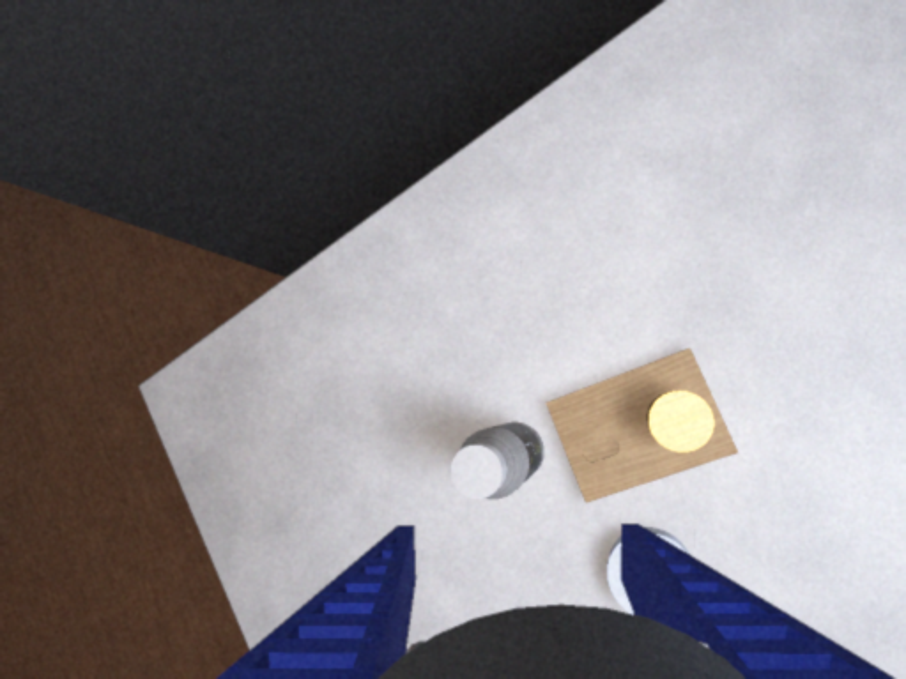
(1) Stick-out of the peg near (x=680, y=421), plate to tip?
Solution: Approximately 34 mm.
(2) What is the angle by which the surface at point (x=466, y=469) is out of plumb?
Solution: Approximately 90 degrees.
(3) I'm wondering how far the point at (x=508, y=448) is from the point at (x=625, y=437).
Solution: Approximately 109 mm.
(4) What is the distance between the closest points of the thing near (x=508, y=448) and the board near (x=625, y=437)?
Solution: Approximately 14 mm.
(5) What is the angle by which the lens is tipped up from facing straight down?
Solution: Approximately 18 degrees.
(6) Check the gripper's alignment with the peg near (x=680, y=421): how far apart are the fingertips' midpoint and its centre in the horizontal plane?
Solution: Approximately 64 mm.
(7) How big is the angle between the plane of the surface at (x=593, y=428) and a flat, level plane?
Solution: Approximately 1 degree.
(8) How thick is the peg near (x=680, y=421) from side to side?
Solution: Approximately 39 mm.
